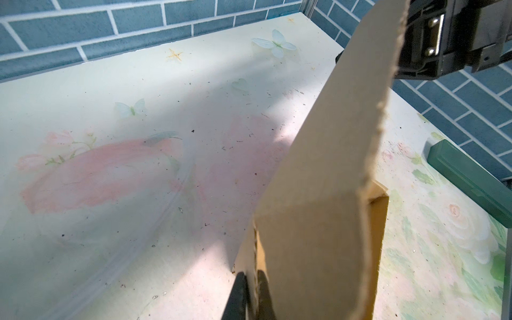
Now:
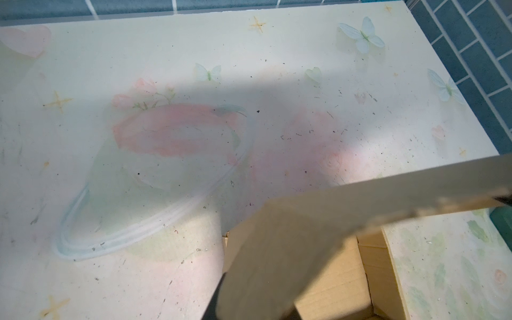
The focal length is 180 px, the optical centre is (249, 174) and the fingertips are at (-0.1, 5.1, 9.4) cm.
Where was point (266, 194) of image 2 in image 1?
[221, 208]
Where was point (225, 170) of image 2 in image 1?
[170, 198]
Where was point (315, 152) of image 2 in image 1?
[260, 152]
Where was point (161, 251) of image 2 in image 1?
[107, 316]
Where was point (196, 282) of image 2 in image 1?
out of view
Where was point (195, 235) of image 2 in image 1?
[147, 281]
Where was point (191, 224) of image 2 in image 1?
[141, 270]
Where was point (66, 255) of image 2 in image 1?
out of view
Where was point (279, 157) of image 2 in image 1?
[225, 168]
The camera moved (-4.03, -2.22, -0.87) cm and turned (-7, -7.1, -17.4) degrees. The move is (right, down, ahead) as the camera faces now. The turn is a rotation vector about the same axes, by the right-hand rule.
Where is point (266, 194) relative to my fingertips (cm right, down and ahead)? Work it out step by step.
Match in image 1: (221, 208)
Lens distortion: small
Without the rotation = (221, 208) rotated by (7, 7.1, 17.4) degrees = (238, 179)
Parallax in x = 238 − 266 = -28 px
Pixels from centre = 238 − 249 = -11 px
Depth = (focal length × move right − pixels from centre × move ahead) / parallax = (180 × (-4.03) − (-11) × (-0.87)) / (-28) = (-725.4 − 9.57) / (-28) = -734.97 / (-28) = 26.2 cm
Right of the camera ≈ 2.6 cm
Down from the camera ≈ 2.7 cm
Offset = (right, down, depth) − fingertips = (2.6, 2.7, 26.2) − (-0.1, 5.1, 9.4) = (2.7, -2.4, 16.8) cm
Is that point where the fingertips would close? no
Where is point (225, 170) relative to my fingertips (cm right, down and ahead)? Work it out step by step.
Match in image 1: (170, 198)
Lens distortion: small
Without the rotation = (170, 198) rotated by (7, 7.1, 17.4) degrees = (195, 155)
Parallax in x = 195 − 225 = -30 px
Pixels from centre = 195 − 249 = -54 px
Depth = (focal length × move right − pixels from centre × move ahead) / parallax = (180 × (-4.03) − (-54) × (-0.87)) / (-30) = (-725.4 − 46.98) / (-30) = -772.38 / (-30) = 25.7 cm
Right of the camera = (x − centre x) × depth / focal length = (225 − 249) × 25.7 / 180 = -3.4 cm
Down from the camera = (y − centre y) × depth / focal length = (170 − 174) × 25.7 / 180 = -0.6 cm
Offset = (right, down, depth) − fingertips = (-3.4, -0.6, 25.7) − (-0.1, 5.1, 9.4) = (-3.3, -5.7, 16.3) cm
Is that point where the fingertips would close? no
